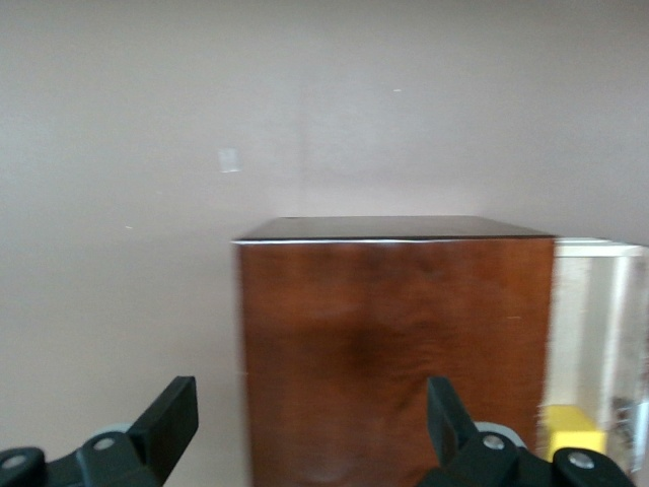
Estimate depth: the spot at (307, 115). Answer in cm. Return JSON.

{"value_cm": 49.2}

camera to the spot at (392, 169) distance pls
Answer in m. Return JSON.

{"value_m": 0.500}

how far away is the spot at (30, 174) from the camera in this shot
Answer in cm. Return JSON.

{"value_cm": 50.8}

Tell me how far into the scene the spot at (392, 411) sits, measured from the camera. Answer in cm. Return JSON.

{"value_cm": 33.0}

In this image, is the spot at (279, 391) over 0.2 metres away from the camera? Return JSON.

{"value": true}

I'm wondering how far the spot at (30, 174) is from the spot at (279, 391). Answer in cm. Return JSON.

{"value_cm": 44.7}

